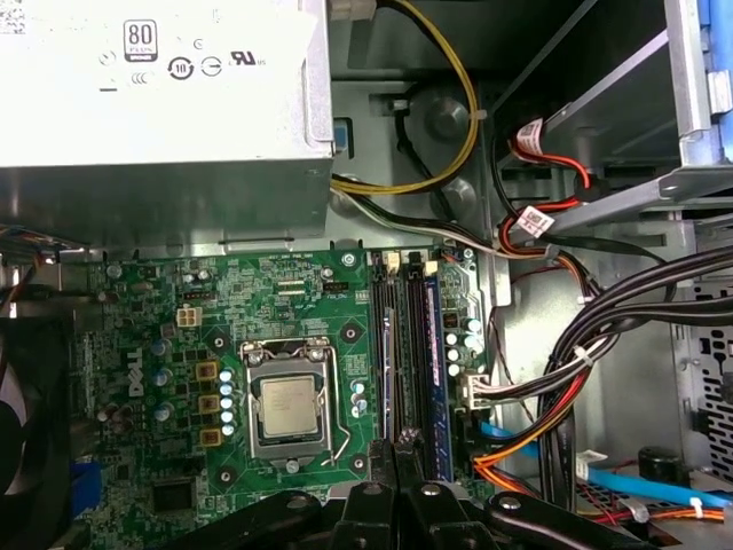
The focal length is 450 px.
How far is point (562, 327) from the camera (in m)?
0.296
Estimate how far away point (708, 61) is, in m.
0.138
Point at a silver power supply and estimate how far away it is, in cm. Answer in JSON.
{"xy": [160, 103], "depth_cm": 12.2}
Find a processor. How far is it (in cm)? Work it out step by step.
Position in the image: (286, 411)
Edges: (285, 377), (290, 436)
Apparent size = √((290 - 285)² + (436 - 377)²) = 59 px
True size ≈ 3.3 cm
Depth = focal length × true size / apparent size = 450 × 3.3 / 59 = 25.2 cm
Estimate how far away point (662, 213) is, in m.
0.248
